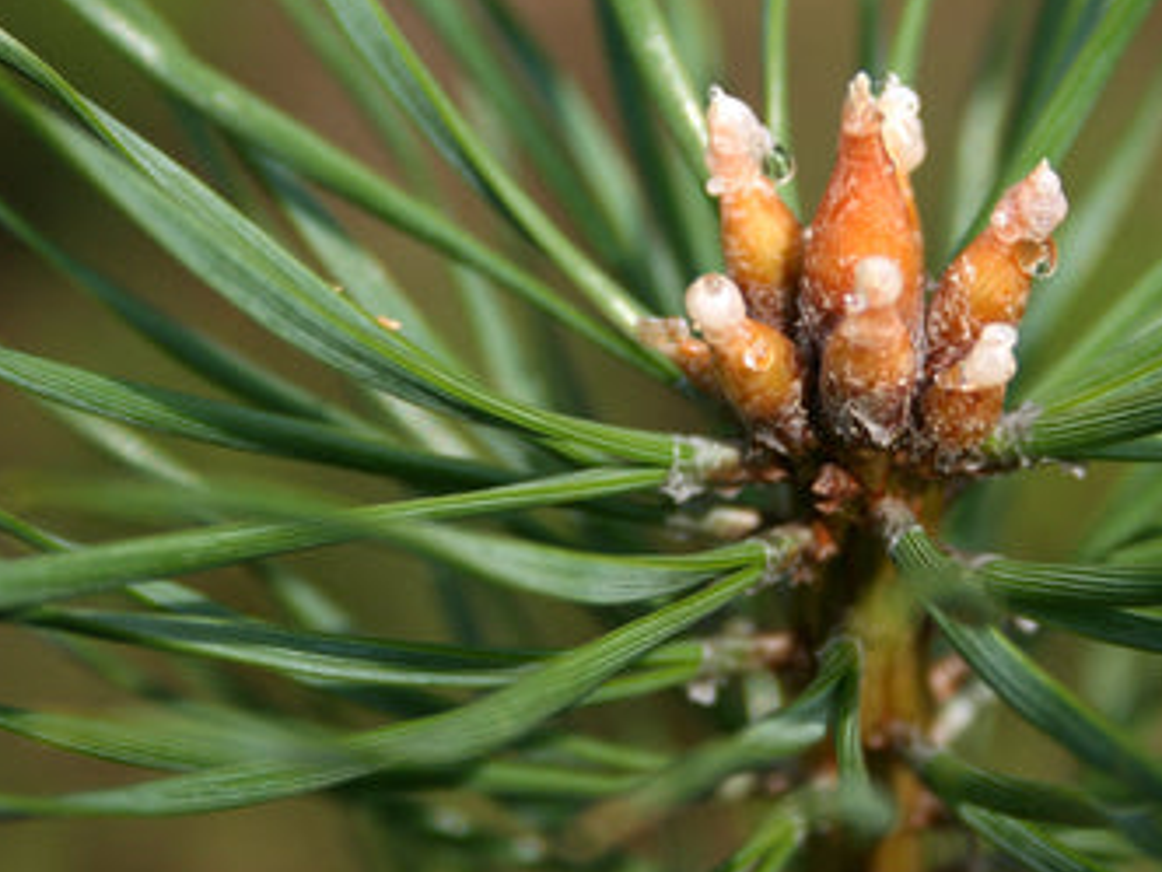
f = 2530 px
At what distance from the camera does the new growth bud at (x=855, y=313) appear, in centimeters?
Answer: 8.7 cm from the camera.
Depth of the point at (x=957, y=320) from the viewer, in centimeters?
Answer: Roughly 9.2 cm from the viewpoint.
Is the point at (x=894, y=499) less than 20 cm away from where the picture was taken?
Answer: yes
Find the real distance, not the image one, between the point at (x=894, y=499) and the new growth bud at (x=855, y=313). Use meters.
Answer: That's roughly 0.009 m.
